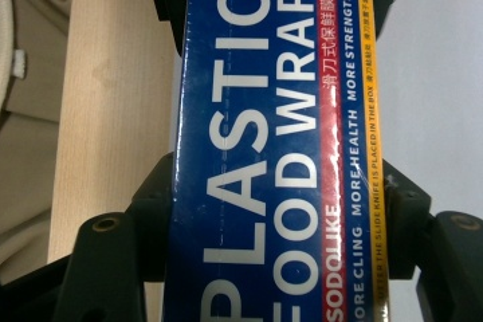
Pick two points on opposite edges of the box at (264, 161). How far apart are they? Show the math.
True span ≈ 5.2 cm
Edge pixels: (175, 161), (381, 161)
Apparent span = 381 − 175 = 206 px
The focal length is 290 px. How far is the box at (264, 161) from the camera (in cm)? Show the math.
Distance from the camera = focal length × true span ÷ apparent span = 290 × 5.2 ÷ 206 = 7.3 cm
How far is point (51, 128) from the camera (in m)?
0.183
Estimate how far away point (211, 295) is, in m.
0.068
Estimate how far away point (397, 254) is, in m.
0.075
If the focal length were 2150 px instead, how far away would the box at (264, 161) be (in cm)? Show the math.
Distance from the camera = focal length × true span ÷ apparent span = 2150 × 5.2 ÷ 206 = 54.3 cm
